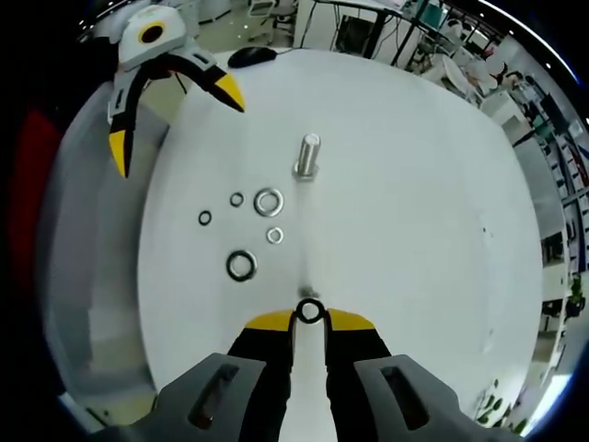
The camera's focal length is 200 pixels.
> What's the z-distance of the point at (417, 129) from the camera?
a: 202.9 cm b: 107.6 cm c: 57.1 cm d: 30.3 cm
d
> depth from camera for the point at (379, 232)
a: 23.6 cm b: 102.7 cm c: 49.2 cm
a
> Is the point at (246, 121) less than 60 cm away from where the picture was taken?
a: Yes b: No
a
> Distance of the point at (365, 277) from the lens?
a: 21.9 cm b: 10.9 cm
a
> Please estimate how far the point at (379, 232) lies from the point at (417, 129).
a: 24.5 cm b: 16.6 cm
a
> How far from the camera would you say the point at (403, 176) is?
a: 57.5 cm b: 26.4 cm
b
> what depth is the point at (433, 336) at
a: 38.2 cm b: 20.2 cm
b
